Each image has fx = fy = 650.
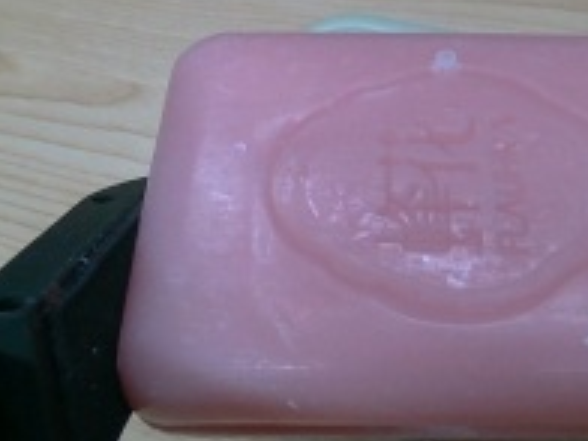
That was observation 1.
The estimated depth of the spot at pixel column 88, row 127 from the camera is 197 mm.
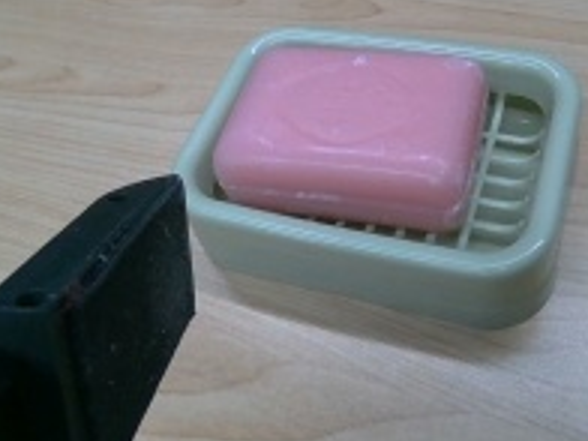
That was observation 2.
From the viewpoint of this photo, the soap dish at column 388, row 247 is 180 mm away.
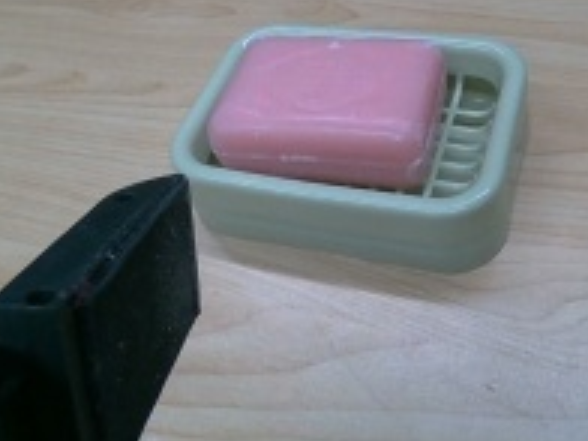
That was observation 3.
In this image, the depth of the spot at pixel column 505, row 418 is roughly 189 mm.
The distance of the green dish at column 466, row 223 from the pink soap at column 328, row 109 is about 60 mm.
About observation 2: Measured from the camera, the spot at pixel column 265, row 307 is 217 mm away.
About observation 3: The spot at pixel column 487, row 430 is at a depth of 188 mm.
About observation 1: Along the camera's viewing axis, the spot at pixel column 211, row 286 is 77 mm out.
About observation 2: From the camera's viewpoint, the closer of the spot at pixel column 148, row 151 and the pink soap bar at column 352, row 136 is the pink soap bar at column 352, row 136.
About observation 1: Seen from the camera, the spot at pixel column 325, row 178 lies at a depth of 78 mm.
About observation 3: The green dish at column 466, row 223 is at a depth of 201 mm.
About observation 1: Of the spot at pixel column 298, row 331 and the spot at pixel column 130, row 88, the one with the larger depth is the spot at pixel column 130, row 88.
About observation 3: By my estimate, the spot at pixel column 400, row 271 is 226 mm from the camera.
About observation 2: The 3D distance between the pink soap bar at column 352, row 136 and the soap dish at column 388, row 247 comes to 34 mm.
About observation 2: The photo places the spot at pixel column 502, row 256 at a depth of 170 mm.
